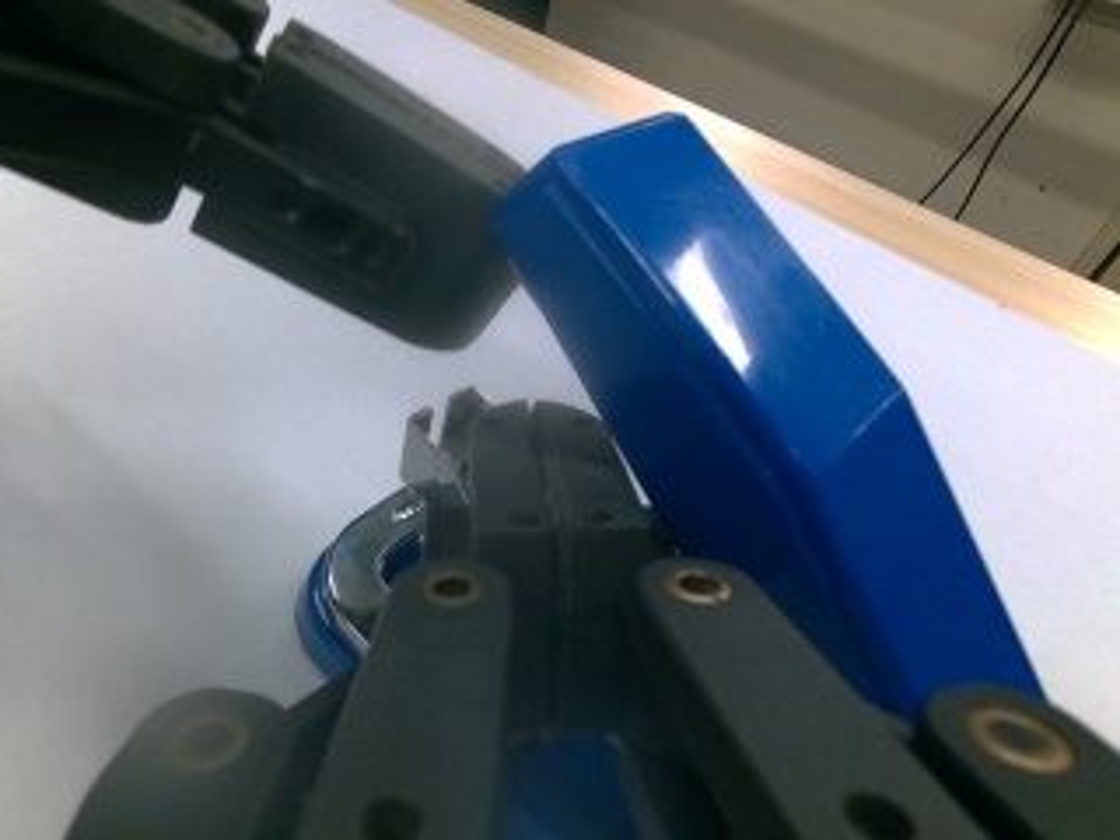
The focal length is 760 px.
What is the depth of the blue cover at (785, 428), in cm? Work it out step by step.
Physical size ~ 2.6 cm
Edge pixels: (653, 503), (888, 371)
Apparent size = sqrt((888 - 653)**2 + (503 - 371)**2) = 270 px
Distance from the camera = focal length * physical size / apparent size = 760 * 2.6 / 270 = 7.3 cm
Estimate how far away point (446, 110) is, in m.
0.298
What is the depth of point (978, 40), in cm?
105.7
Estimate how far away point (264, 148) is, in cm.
8.0
